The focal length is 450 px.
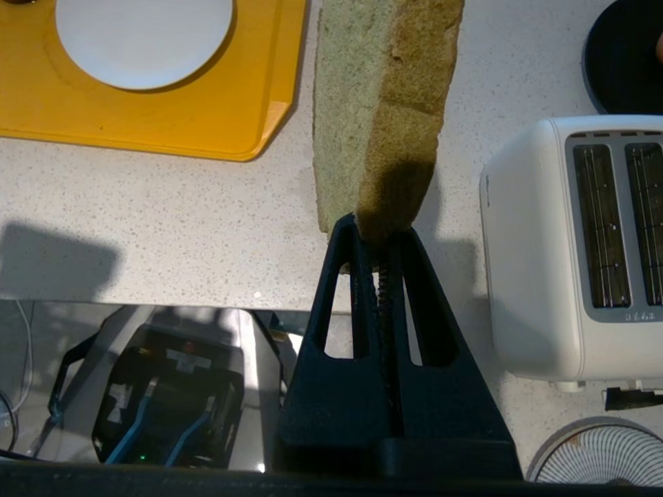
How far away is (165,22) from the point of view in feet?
1.700

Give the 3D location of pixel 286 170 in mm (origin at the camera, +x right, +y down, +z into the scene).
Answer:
(-52, -87, 505)

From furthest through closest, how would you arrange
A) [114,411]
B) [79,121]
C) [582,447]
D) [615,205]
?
[114,411]
[79,121]
[582,447]
[615,205]

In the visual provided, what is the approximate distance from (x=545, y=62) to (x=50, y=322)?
54.78 inches

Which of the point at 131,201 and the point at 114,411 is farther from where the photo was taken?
the point at 114,411

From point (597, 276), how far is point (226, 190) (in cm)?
37.0

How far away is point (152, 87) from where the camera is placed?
49.9 centimetres

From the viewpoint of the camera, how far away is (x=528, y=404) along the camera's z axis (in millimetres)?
475

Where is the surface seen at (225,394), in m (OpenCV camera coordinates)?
(-0.254, 0.350, 1.063)

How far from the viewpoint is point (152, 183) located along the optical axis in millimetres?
501

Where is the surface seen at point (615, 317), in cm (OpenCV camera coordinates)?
(21.0, 5.1, 33.1)

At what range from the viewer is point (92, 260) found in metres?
0.486

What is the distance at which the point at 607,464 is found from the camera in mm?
453

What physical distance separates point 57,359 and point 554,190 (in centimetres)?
138.0

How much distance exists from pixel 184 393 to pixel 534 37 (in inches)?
39.13

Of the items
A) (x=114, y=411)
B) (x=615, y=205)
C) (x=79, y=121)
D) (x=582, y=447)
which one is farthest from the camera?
(x=114, y=411)

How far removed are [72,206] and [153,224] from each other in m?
0.095

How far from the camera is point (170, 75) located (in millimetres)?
501

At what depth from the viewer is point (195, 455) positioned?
3.367 ft

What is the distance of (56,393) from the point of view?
1.166 meters

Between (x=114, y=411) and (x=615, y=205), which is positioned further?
(x=114, y=411)

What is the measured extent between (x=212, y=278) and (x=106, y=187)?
0.160 metres

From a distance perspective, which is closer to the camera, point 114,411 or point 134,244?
point 134,244
